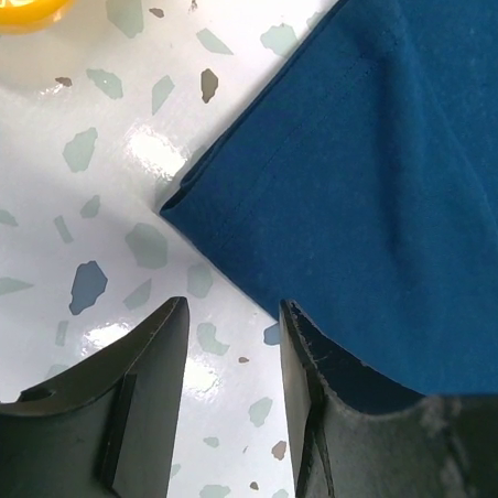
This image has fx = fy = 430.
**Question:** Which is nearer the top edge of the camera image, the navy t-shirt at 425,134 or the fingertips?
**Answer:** the navy t-shirt at 425,134

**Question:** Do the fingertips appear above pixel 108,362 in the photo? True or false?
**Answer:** true

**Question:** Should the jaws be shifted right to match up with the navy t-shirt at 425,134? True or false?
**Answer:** true

